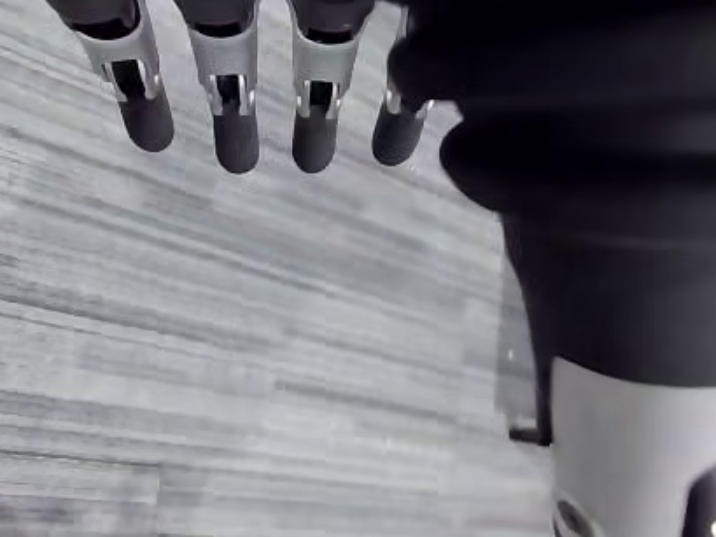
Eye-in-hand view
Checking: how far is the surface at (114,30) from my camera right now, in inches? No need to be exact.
around 5 inches

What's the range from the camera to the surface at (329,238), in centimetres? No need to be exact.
around 72 centimetres

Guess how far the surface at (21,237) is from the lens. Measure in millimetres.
around 511 millimetres

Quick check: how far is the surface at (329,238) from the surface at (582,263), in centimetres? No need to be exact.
around 66 centimetres

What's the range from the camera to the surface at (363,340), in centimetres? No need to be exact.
around 73 centimetres

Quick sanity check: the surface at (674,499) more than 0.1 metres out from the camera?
no

